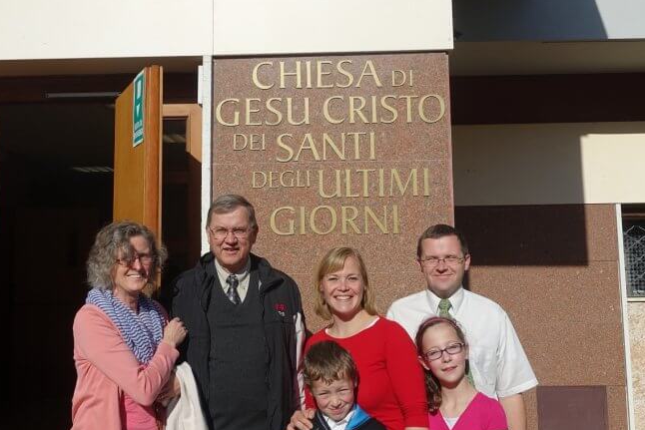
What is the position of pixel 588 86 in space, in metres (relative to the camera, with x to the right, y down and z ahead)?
(2.11, -1.02, 6.14)

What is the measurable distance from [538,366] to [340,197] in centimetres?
264

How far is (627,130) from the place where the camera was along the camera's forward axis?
20.0 ft

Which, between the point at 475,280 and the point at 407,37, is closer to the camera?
the point at 407,37

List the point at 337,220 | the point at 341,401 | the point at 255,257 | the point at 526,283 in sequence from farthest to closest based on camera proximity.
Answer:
the point at 526,283 > the point at 337,220 > the point at 255,257 > the point at 341,401

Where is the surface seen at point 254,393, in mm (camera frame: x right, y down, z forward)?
(-256, 666, 2941)

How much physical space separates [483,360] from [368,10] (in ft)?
7.02

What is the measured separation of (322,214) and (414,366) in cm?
161

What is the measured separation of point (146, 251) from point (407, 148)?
174 centimetres

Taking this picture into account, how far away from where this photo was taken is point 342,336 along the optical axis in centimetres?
281

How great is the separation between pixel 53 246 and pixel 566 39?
7734mm

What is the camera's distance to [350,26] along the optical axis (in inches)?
165

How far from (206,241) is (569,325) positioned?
3168mm

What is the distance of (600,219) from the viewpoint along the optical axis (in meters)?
6.05

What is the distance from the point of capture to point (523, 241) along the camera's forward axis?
6059 millimetres

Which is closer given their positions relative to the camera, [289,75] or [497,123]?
[289,75]

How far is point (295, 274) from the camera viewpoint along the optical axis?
410 cm

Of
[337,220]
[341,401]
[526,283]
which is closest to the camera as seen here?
[341,401]

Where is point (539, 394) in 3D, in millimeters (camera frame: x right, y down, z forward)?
(1627, 1343, 5931)

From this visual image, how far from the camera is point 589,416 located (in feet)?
19.4

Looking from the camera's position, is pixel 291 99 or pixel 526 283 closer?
pixel 291 99

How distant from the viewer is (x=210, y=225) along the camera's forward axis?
306cm

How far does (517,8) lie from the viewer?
18.0 feet
